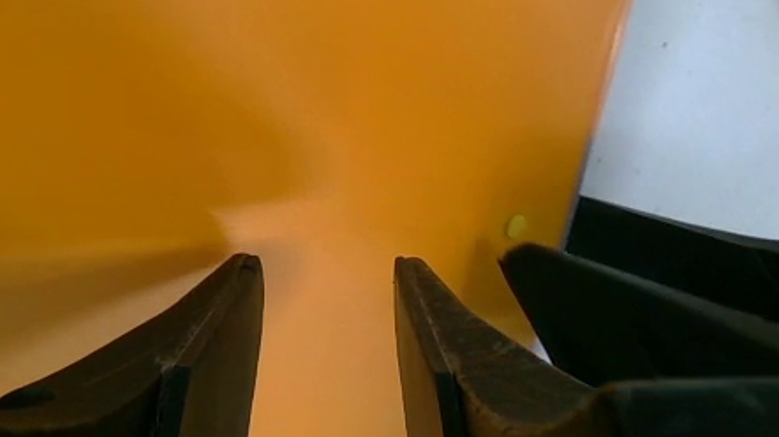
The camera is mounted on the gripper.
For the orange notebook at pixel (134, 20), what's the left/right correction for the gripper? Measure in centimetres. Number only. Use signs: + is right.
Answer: -3.3
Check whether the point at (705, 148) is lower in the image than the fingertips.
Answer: no
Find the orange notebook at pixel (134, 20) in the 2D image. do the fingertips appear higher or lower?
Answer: lower
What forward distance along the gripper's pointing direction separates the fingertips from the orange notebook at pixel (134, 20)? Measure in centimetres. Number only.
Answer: 1.9
